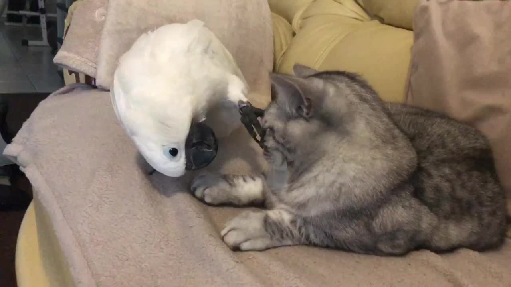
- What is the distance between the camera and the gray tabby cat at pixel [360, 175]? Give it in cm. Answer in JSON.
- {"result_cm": 87.3}
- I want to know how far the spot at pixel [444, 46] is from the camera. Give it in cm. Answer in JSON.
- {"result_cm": 101.9}
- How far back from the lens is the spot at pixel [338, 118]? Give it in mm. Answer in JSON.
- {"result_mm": 879}
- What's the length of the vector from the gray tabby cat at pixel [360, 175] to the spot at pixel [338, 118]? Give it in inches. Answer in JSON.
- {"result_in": 3.1}
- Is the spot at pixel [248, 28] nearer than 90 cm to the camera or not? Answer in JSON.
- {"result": false}
